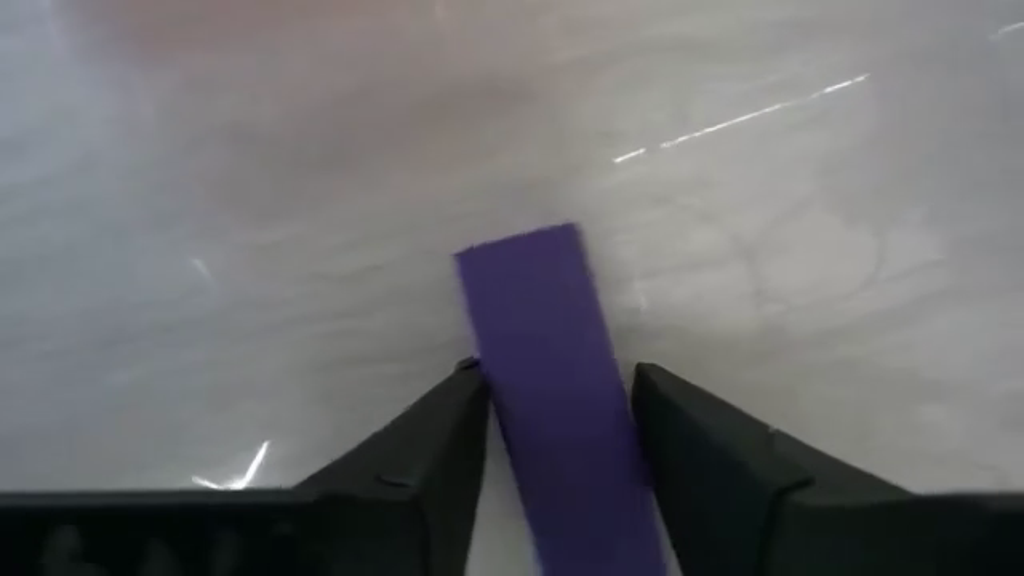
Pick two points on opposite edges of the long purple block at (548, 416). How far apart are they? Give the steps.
Real size ~ 2.3 cm
Endpoints: (502, 430), (624, 395)
Size in pixels = sqrt((624 - 502)**2 + (430 - 395)**2) = 127 px
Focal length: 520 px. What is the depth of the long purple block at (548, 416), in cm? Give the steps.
Distance from the camera = focal length * real size / size in pixels = 520 * 2.3 / 127 = 9.4 cm
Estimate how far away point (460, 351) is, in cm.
11.2
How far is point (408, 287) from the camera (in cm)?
11.2
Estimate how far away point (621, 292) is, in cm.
11.2
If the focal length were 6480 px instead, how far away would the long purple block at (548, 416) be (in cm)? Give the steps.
Distance from the camera = focal length * real size / size in pixels = 6480 * 2.3 / 127 = 117.4 cm
